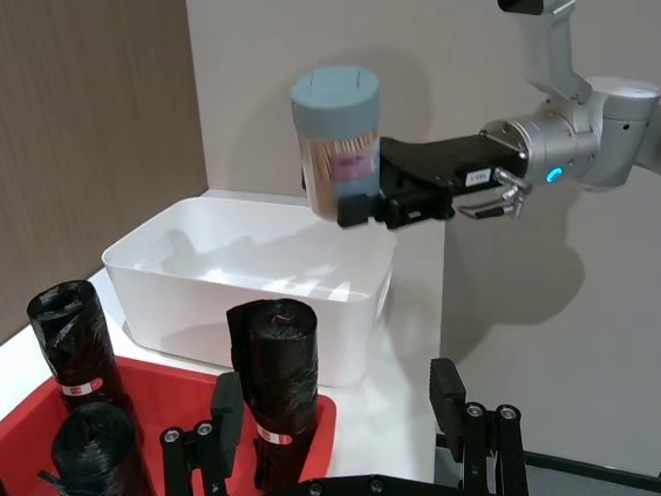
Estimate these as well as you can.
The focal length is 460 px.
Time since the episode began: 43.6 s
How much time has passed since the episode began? 43.6 seconds
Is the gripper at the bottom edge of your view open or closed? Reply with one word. Open
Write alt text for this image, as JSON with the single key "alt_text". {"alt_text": "A robot arm holds a clear container with a pale blue lid near a white bin, with black rolls in a red bin in front."}
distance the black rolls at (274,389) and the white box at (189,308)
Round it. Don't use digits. nineteen centimetres
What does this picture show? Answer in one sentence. A silver robot arm with a black gripper holds a blue-lidded container of thin sticks near an empty white bin, while black rolls sit in a red bin and your own gripper's fingers show at the bottom.
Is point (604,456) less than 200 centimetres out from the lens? yes
